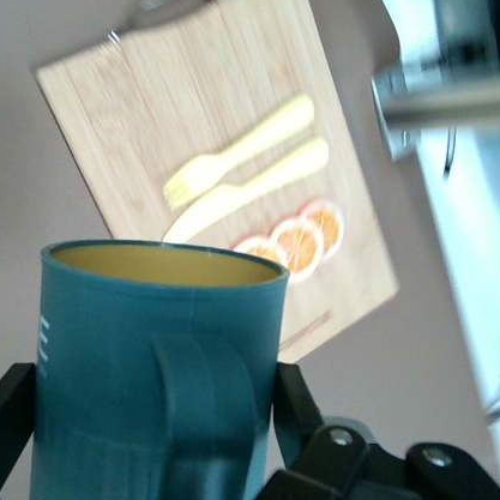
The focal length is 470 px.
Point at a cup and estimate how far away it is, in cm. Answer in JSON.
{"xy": [160, 335], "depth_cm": 11.2}
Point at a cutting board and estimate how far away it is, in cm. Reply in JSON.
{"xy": [162, 96], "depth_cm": 36.4}
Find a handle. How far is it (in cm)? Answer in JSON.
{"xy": [293, 116], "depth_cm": 40.1}
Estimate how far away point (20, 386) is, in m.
0.139
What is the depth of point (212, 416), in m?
0.105
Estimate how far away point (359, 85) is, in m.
0.444
